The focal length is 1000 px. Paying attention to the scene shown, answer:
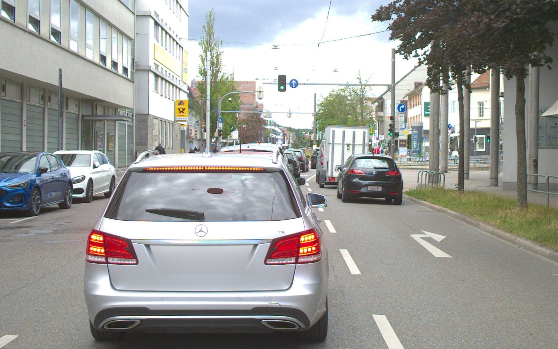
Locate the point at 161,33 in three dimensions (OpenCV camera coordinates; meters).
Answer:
(-7.70, -9.11, 66.25)

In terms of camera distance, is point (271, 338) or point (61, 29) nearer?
point (271, 338)

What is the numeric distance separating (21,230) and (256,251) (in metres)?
13.3

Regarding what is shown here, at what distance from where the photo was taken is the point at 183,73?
78.6 metres

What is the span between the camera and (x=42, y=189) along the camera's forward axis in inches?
872

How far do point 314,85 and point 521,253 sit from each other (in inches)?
1838

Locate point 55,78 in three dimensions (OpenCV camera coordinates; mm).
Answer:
(-8335, -3463, 37376)

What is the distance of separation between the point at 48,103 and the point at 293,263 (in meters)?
34.9

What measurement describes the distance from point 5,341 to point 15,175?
1481 cm

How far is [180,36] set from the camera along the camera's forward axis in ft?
251

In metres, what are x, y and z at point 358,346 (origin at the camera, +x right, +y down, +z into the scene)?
(0.65, 1.38, 7.92)

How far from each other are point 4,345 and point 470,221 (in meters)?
15.6

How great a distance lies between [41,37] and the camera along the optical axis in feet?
116

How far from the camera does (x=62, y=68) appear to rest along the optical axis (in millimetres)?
38570

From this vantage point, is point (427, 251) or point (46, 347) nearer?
point (46, 347)

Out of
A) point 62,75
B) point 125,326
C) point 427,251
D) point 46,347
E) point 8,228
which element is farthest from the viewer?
point 62,75

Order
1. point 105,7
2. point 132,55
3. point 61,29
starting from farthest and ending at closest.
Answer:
point 132,55, point 105,7, point 61,29

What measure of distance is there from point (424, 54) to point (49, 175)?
1370 centimetres

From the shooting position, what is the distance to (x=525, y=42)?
22169 mm

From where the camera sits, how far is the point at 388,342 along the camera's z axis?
315 inches

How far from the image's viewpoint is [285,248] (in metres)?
6.79

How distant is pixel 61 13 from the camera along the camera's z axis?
1529 inches

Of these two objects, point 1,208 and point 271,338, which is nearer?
point 271,338
